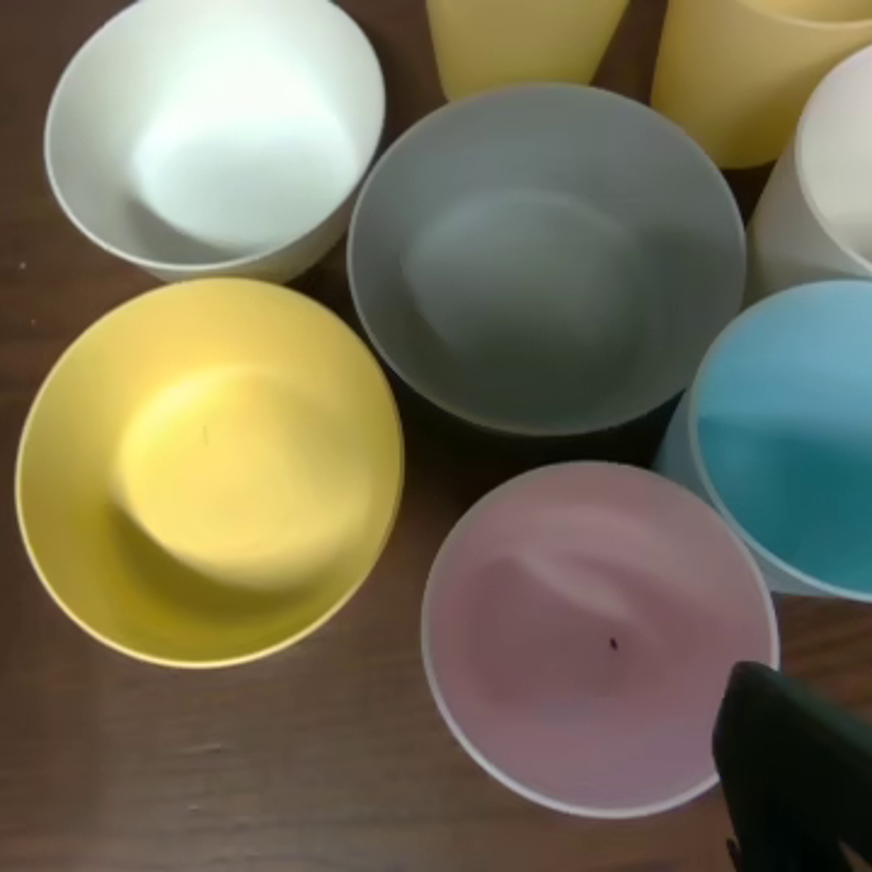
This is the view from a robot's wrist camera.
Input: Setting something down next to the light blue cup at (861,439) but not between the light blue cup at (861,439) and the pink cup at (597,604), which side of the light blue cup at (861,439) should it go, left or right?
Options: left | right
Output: right
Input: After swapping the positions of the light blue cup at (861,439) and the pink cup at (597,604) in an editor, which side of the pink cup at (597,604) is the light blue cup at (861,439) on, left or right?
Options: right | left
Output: left
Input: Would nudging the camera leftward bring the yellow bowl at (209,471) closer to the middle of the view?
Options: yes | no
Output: yes
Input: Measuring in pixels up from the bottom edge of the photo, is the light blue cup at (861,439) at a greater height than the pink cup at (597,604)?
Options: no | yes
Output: yes
